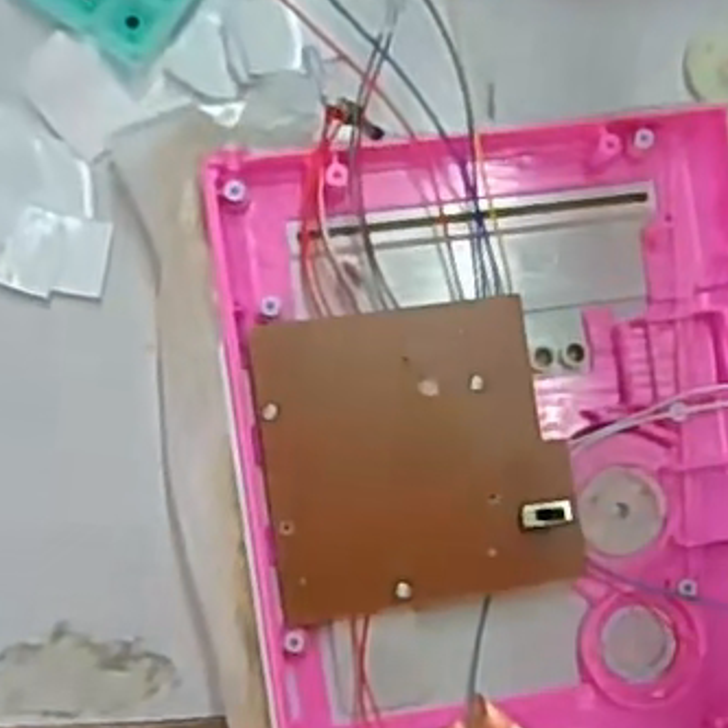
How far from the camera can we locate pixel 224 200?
307 millimetres

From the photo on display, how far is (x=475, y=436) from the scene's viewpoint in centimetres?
30.5

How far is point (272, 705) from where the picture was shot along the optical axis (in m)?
0.297

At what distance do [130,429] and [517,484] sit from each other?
0.356 ft

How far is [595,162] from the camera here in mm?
313

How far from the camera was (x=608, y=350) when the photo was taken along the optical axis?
1.031 ft

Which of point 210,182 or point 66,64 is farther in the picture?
point 66,64

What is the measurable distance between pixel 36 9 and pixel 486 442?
0.541ft

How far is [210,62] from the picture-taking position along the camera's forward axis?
0.347 m

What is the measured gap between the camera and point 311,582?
0.301m

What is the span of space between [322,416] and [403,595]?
0.048m

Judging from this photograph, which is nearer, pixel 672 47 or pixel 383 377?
pixel 383 377

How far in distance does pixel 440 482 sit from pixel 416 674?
0.165 feet

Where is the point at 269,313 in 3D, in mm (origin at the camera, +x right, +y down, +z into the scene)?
(-22, -12, 306)

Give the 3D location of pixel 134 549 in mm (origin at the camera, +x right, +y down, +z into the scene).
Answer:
(-61, 50, 341)

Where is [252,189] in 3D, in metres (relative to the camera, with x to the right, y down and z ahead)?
(-0.027, -0.043, 0.314)

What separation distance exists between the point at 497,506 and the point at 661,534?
0.045 metres

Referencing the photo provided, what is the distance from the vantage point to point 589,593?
12.23 inches

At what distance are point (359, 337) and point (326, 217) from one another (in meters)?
0.030

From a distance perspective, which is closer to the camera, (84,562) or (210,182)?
(210,182)

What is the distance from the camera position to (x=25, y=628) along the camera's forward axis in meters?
0.338
